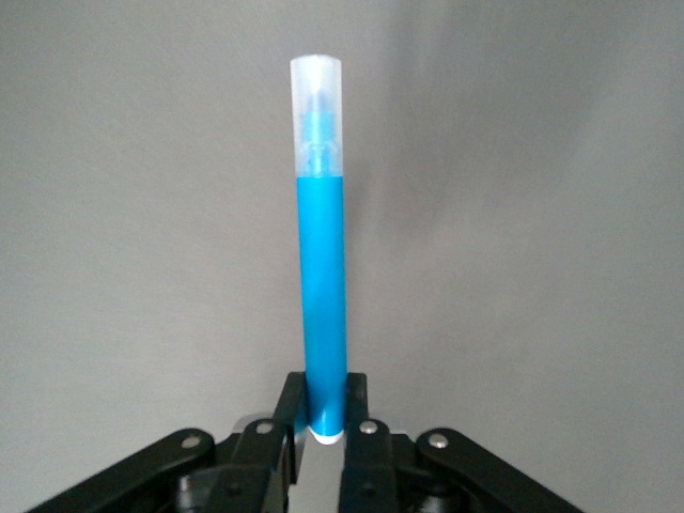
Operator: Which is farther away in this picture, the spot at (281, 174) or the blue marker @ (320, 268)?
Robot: spot at (281, 174)
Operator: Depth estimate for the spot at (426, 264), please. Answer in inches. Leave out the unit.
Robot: 10.2
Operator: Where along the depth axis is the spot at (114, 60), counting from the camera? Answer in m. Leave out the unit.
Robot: 0.219
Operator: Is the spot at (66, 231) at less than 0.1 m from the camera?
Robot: nope
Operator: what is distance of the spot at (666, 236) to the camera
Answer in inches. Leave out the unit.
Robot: 10.5
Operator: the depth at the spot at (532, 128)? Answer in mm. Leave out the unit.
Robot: 244
